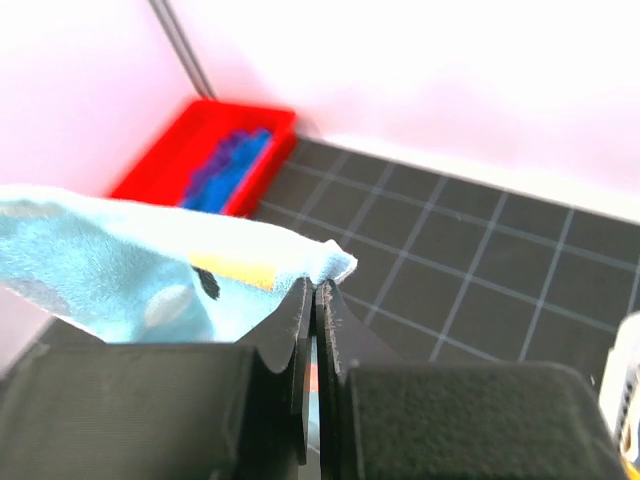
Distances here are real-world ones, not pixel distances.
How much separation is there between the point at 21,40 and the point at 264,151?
0.412m

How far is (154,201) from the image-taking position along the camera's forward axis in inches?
33.36

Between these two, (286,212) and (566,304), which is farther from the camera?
(286,212)

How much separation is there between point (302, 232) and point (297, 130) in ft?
0.899

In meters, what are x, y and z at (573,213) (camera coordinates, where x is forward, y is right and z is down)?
(0.632, 0.410, -0.042)

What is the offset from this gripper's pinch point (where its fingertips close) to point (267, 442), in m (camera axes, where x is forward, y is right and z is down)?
(-0.095, -0.005, 0.010)

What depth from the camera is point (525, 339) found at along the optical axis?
0.543 metres

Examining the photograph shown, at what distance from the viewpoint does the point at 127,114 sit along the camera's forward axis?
78.9 centimetres

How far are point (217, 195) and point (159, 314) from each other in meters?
0.528

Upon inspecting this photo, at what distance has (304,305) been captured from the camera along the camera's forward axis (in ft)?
0.360

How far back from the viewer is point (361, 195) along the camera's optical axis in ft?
2.444

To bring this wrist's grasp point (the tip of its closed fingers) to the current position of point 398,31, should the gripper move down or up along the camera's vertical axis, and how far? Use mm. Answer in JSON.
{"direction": "up", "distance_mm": 324}

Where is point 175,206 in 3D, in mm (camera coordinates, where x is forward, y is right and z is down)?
(824, -308, -70)

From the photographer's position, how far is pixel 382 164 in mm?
778

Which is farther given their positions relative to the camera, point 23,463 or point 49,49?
point 49,49

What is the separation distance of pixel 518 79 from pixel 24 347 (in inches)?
38.50

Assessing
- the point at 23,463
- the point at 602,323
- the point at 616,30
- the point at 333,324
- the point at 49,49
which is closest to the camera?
the point at 23,463

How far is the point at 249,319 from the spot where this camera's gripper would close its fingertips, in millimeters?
63

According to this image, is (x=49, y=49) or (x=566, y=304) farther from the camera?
(x=49, y=49)

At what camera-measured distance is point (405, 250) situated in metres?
0.660

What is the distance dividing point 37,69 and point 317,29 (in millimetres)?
462

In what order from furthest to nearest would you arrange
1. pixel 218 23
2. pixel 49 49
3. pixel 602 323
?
pixel 218 23 > pixel 49 49 > pixel 602 323

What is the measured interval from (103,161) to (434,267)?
0.667 metres

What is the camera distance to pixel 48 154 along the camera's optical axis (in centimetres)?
68.7

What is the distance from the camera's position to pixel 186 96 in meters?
0.892

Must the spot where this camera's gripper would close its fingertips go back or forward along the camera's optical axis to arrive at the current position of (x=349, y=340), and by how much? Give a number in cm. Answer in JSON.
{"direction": "back", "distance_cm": 6.4}

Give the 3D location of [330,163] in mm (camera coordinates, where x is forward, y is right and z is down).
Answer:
(810, 18, -157)
